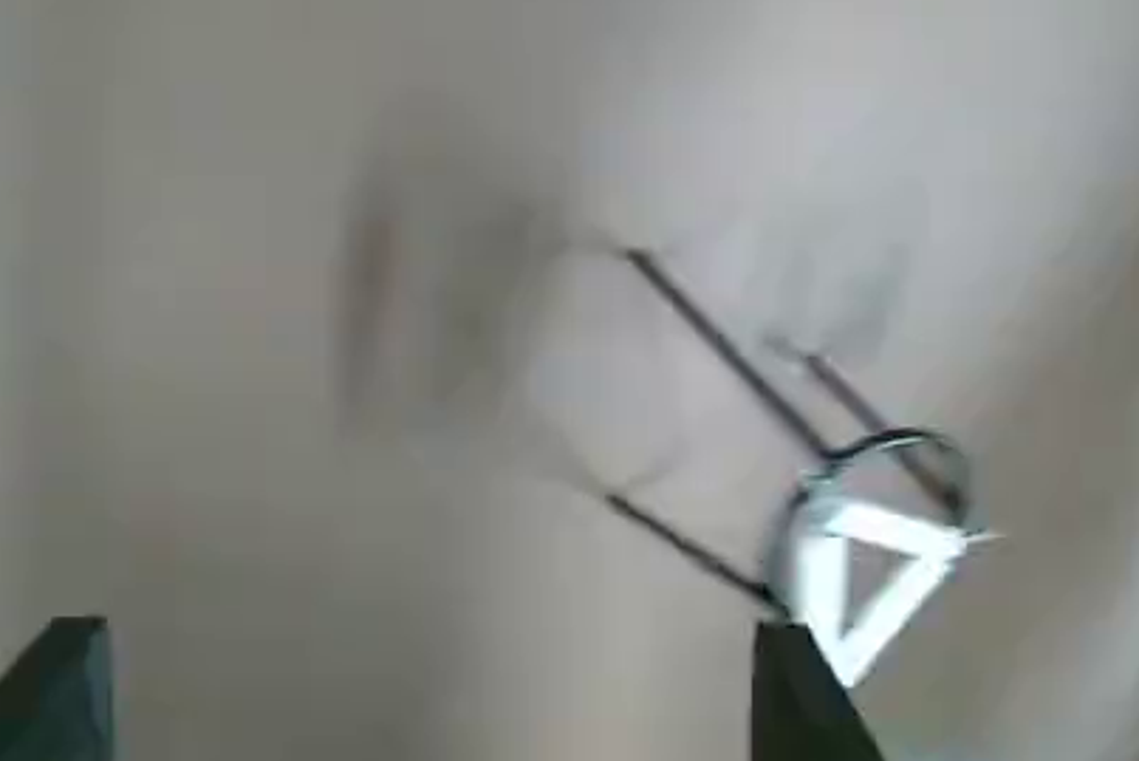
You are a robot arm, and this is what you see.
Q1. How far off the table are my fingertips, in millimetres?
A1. 244

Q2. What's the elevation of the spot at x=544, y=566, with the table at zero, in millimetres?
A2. 0

